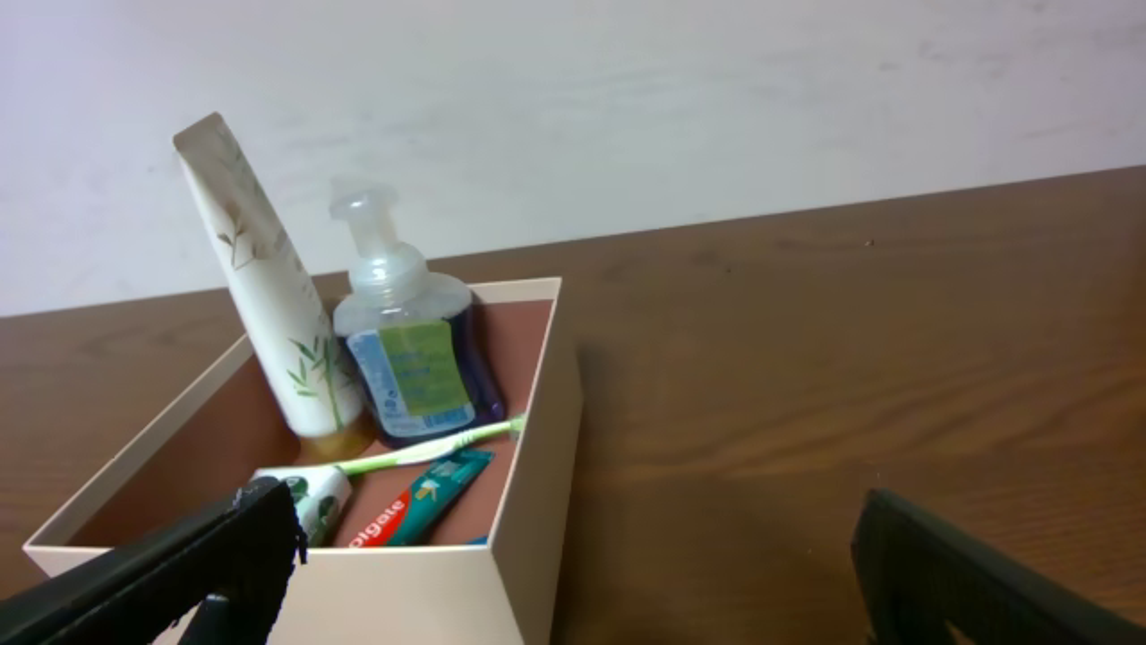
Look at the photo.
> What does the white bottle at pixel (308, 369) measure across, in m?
Somewhere near 0.039 m.
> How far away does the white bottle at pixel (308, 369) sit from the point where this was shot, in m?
0.325 m, roughly.
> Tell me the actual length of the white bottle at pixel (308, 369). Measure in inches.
It measures roughly 7.9 in.
